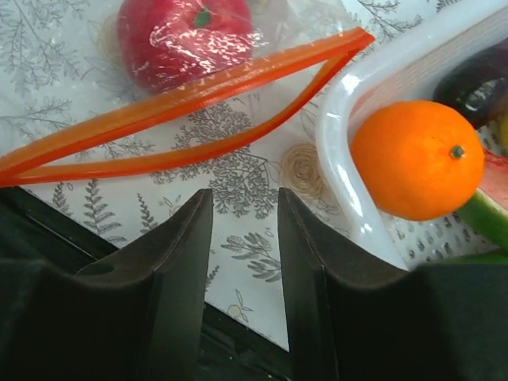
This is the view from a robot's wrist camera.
is the robot's hand on the left or right of the eggplant near (493,80) in this shot? Answer: left
From the camera's view, is the white basket near (497,4) positioned to the right of the gripper? Answer: yes
can you tell me if the white basket near (497,4) is down or up from the eggplant near (493,80) in the picture? Answer: up
